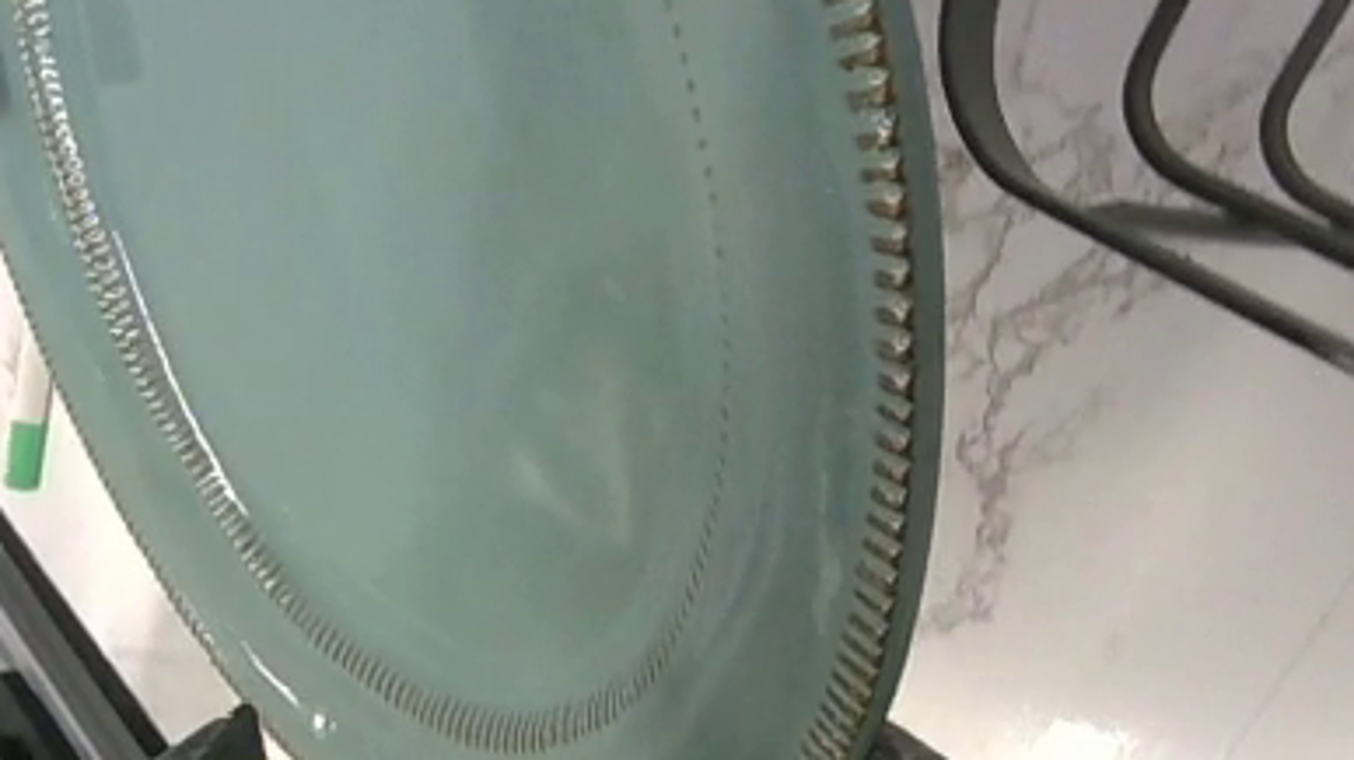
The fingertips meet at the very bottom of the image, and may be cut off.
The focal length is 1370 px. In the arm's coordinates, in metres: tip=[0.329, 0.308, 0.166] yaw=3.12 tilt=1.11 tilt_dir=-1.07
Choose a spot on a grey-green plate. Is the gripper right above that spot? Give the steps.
Grey-green plate: at (453, 145)
Where the gripper would land: (667, 736)
Gap right in the picture ≈ -0.023 m
Gap up in the picture ≈ 0.074 m
Picture right, in the arm's axes = (cos(yaw), sin(yaw)) = (cos(3.12), sin(3.12)) = (-1.000, 0.022)
Picture up, in the arm's axes = (-sin(yaw), cos(yaw)) = (-0.022, -1.000)
Move = gap right * picture right + gap up * picture up = -0.023 * (-1.000, 0.022) + 0.074 * (-0.022, -1.000) = (0.021, -0.075) m
Goal = tip + move = (0.329, 0.308) + (0.021, -0.075) = (0.350, 0.233) m
Length of the move = sqrt(0.021^2 + (-0.075)^2) = 0.078 m
Lined up (within 0.02 m)? 0.078 >= 0.02, so no
